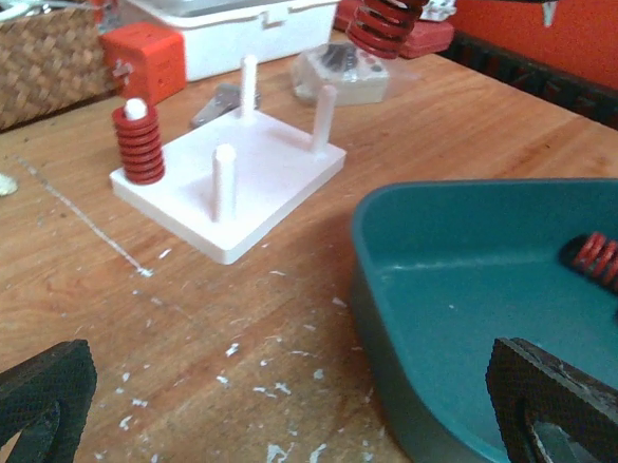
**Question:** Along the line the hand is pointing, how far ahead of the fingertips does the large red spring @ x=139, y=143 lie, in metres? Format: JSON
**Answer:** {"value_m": 0.20}

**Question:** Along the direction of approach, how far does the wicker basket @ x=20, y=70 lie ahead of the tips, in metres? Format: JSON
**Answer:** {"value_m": 0.28}

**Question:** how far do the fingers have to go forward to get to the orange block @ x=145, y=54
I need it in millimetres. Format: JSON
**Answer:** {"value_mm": 331}

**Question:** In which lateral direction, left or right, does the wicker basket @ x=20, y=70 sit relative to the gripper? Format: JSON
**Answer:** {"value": "left"}

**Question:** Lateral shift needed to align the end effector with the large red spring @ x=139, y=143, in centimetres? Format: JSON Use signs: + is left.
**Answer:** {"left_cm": 10}

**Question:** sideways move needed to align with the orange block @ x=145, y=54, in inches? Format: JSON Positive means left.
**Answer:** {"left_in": 5}

